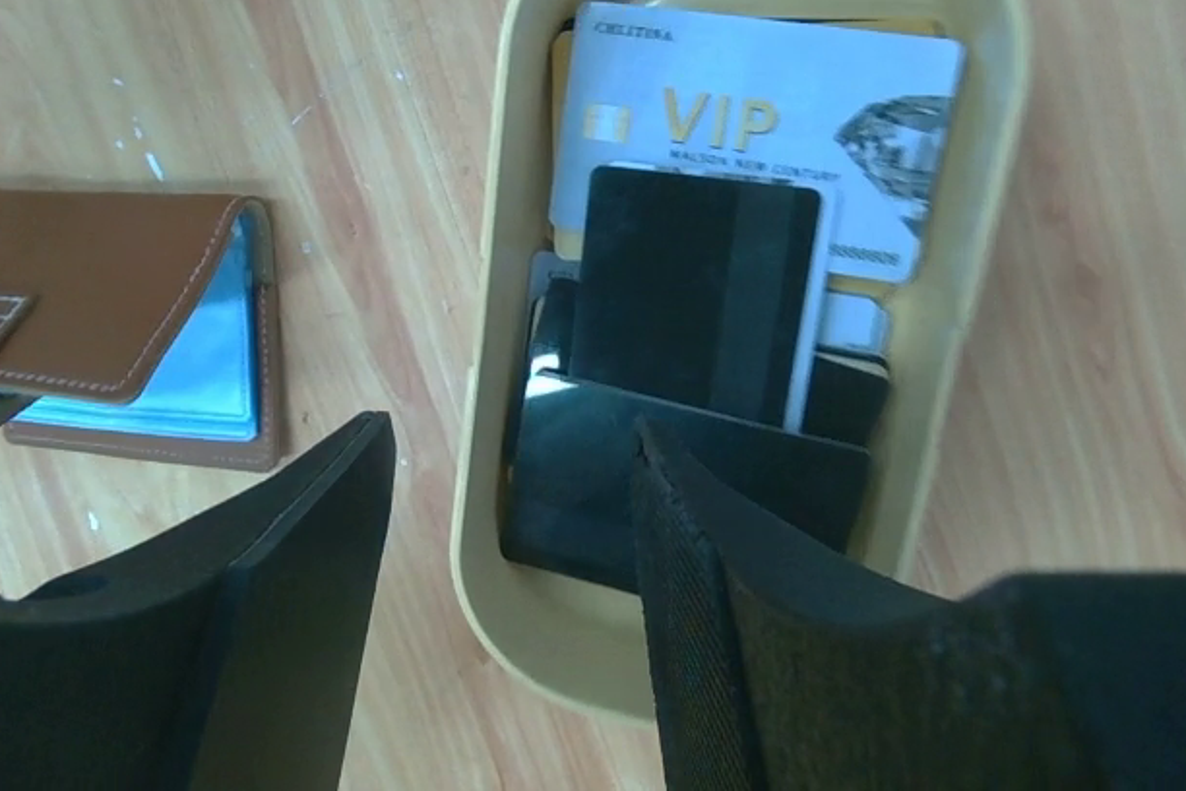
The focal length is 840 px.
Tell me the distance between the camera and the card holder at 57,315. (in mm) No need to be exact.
207 millimeters
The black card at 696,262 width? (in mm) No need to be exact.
53 millimeters
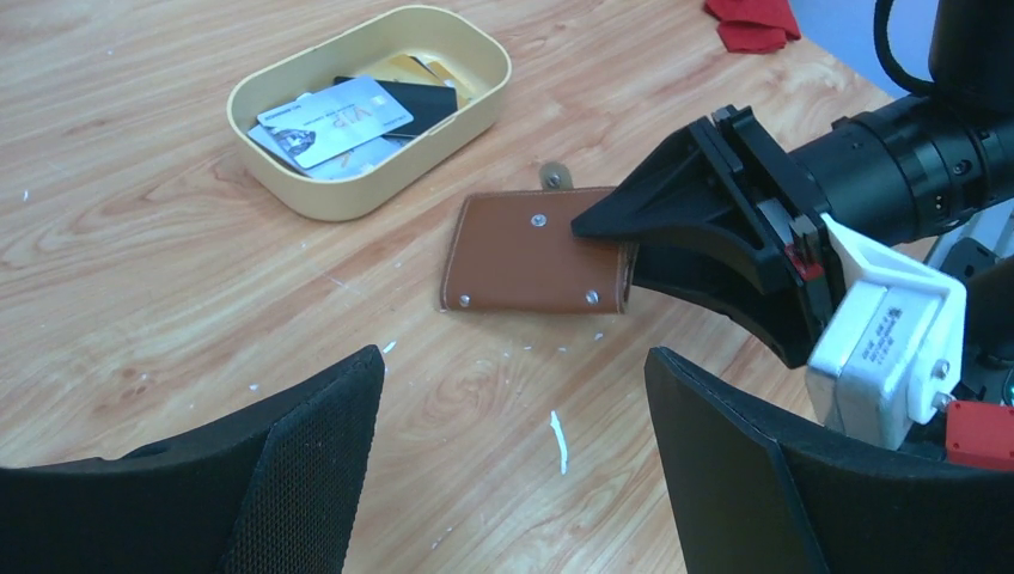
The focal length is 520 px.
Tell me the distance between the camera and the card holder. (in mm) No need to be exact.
289 millimeters
